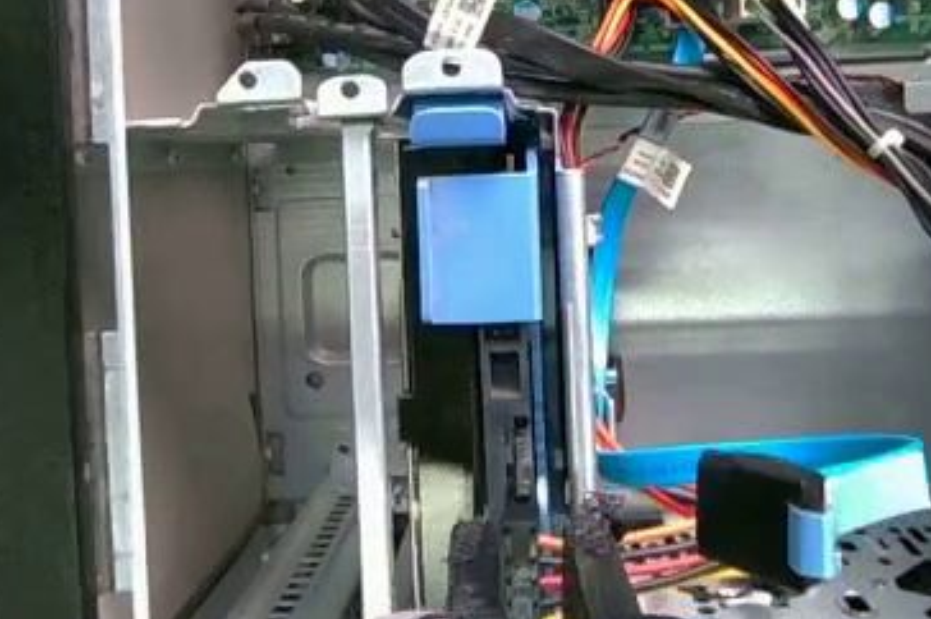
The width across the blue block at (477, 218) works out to 2.1 cm.
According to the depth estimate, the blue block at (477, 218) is 17.7 cm from the camera.
